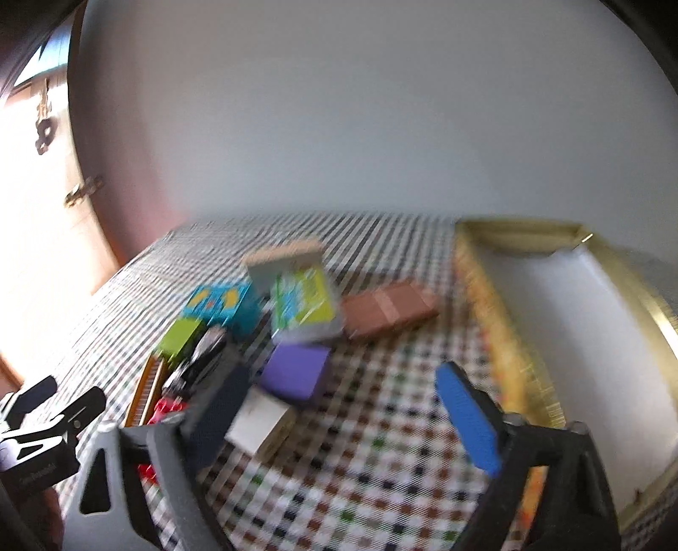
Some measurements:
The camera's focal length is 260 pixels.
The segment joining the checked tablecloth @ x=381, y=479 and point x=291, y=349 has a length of 12.5 cm.
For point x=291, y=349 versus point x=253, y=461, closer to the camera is point x=253, y=461.
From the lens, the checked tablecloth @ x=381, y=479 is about 14.0 cm away.
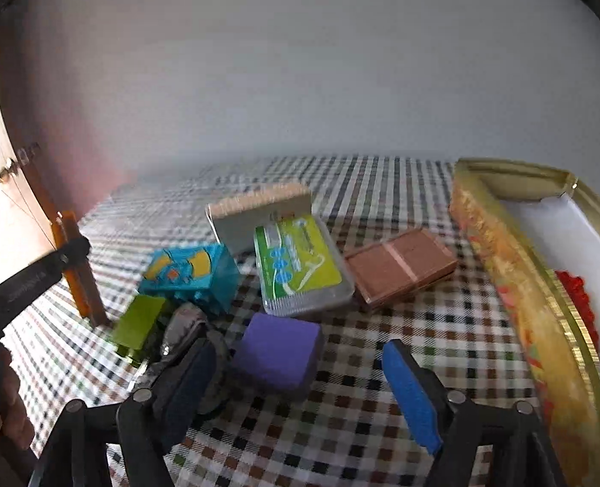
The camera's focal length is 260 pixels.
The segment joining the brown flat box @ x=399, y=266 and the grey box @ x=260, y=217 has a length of 13.1 cm.
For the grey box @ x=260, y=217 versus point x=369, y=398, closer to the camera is point x=369, y=398.
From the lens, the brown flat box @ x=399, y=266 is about 20.2 cm away.
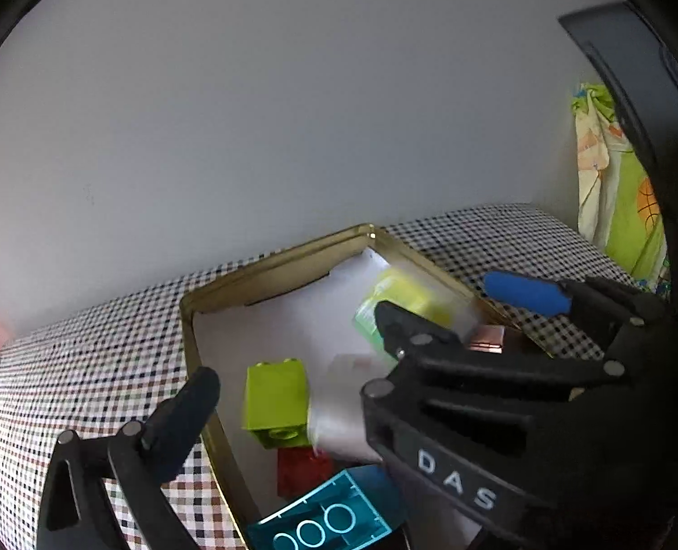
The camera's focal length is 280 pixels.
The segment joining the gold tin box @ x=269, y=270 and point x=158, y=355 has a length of 15.6 cm.
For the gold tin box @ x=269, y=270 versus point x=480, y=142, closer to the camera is the gold tin box @ x=269, y=270.
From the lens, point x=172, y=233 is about 34.2 cm away.
